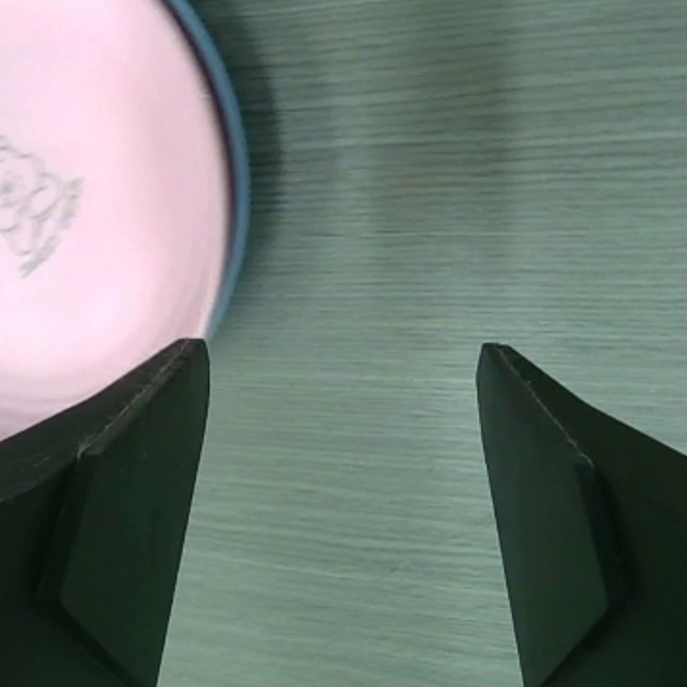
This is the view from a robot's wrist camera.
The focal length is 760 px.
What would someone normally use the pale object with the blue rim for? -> Serving or holding food
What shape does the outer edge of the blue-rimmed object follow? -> A round curve
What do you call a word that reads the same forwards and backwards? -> A palindrome
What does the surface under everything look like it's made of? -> It looks like wood or a wood-grain laminate.
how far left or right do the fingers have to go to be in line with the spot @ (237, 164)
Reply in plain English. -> 1.3 in to the left, more or less.
